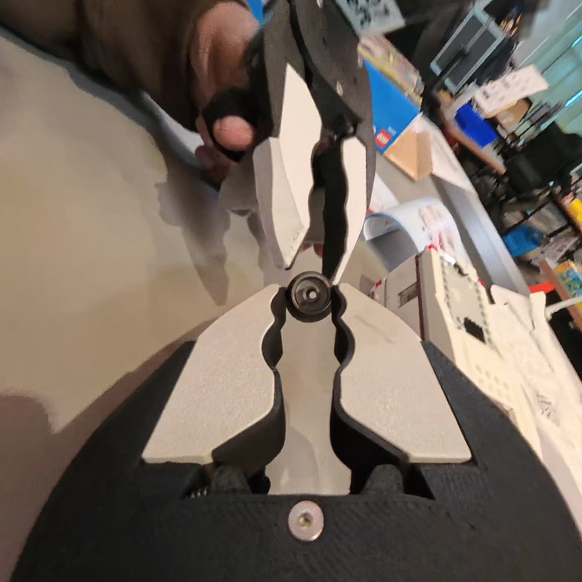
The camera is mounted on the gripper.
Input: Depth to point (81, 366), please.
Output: Estimated at 0.146 meters.
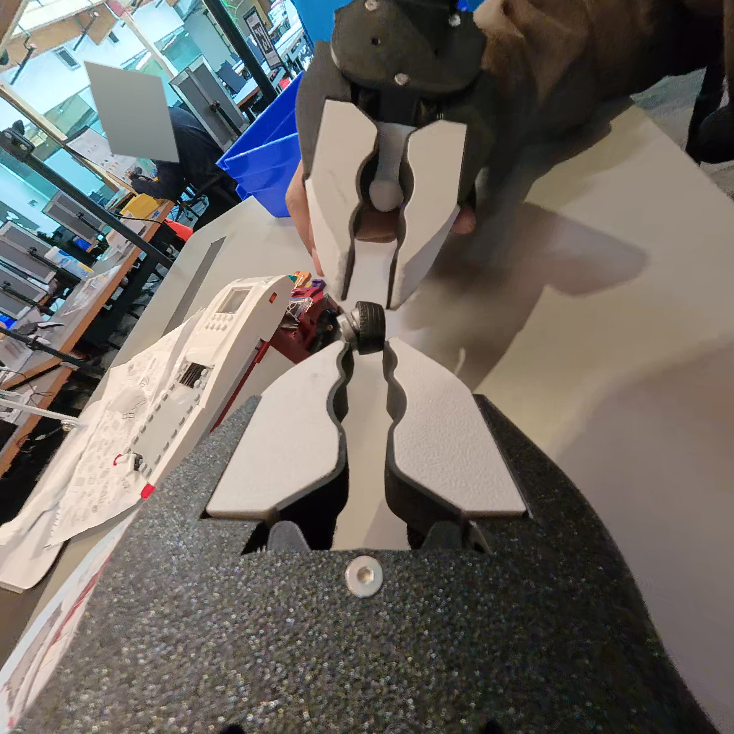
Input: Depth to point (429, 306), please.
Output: Estimated at 0.238 meters.
